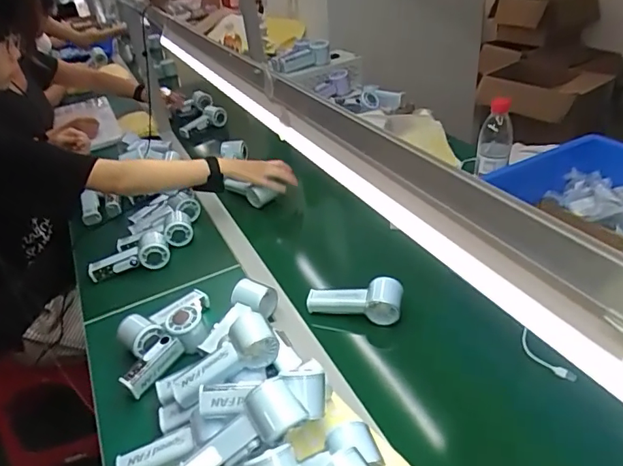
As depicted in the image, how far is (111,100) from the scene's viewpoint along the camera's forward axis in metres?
1.687

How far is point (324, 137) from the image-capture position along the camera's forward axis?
42.6cm

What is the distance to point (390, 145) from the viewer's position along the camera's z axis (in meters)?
0.343

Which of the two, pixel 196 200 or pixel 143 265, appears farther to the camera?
pixel 196 200

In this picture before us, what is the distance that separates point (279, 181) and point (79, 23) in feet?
6.157

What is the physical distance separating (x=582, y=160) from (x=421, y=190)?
2.390ft

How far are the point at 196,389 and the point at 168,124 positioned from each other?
102.8 centimetres

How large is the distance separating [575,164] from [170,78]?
5.258ft

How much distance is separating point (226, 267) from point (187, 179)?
225 millimetres

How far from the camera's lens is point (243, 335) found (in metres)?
0.658

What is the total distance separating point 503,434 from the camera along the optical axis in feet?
2.790

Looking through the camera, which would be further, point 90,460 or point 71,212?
point 90,460

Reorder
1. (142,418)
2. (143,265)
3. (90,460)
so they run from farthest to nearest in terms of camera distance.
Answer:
(90,460), (143,265), (142,418)

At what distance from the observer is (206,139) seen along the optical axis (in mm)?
1450

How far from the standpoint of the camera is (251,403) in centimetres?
55.7

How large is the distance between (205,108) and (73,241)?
62.8cm

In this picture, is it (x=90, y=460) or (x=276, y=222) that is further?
(x=90, y=460)

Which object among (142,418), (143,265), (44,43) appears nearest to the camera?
(142,418)

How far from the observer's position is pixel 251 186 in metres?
1.099

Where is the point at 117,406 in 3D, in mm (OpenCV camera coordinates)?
(-291, 261, 748)

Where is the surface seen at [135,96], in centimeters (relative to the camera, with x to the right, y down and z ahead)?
(-57.6, -44.8, 164.2)

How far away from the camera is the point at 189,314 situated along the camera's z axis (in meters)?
0.775

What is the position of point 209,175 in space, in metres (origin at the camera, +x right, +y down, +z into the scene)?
(-0.213, -0.121, 1.050)
